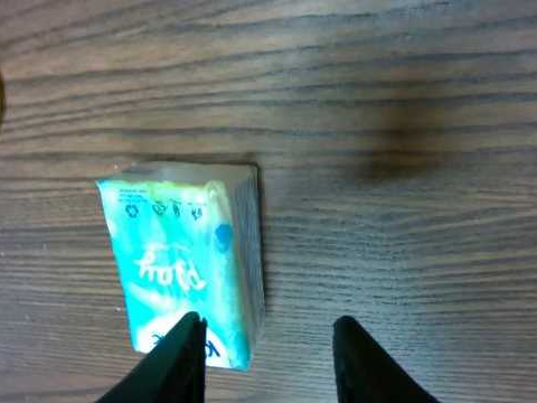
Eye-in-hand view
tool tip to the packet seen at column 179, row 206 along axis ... 3 centimetres.
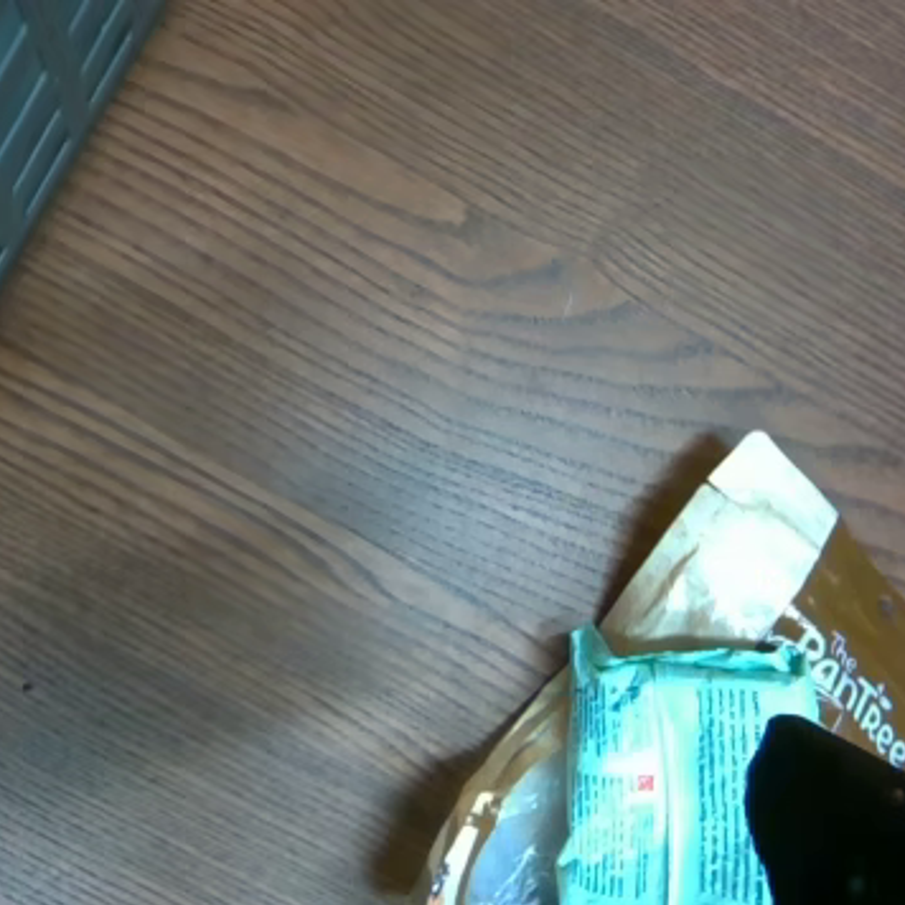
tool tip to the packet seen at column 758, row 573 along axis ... 15 centimetres.
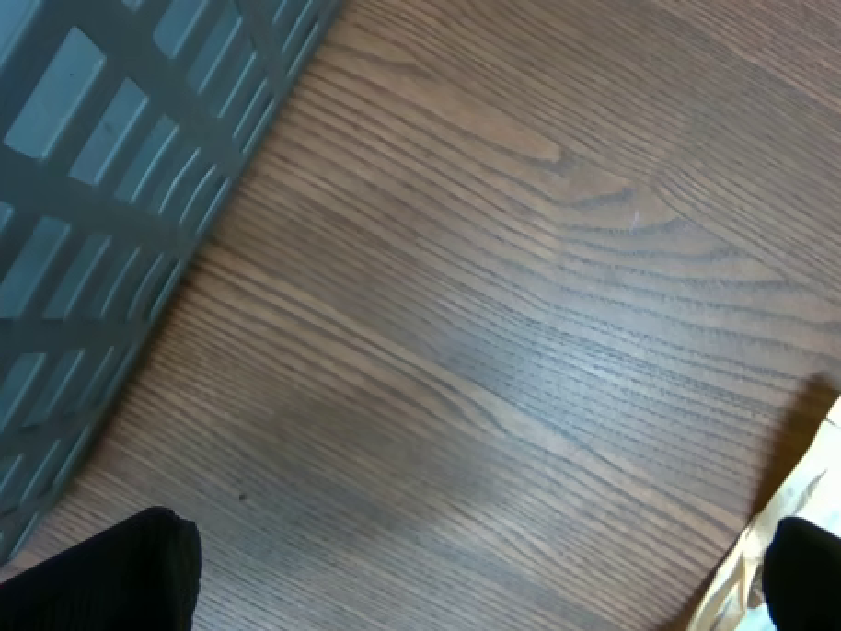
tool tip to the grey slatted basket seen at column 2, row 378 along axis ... 7 centimetres.
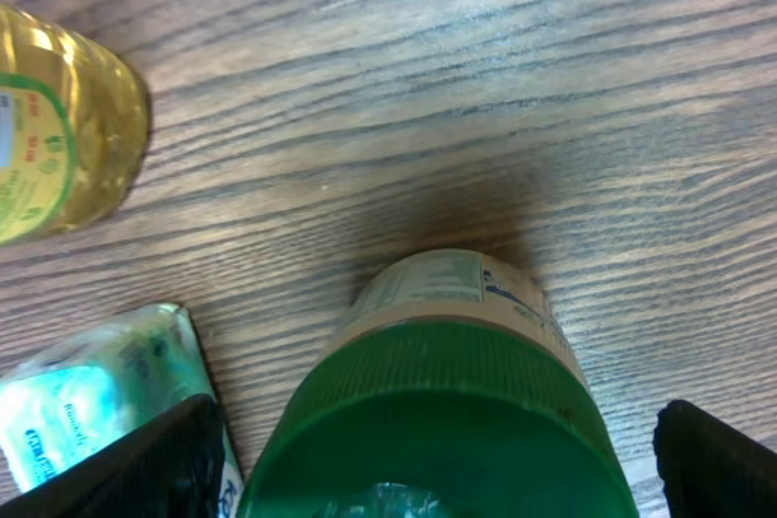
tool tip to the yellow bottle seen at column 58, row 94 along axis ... 5 centimetres.
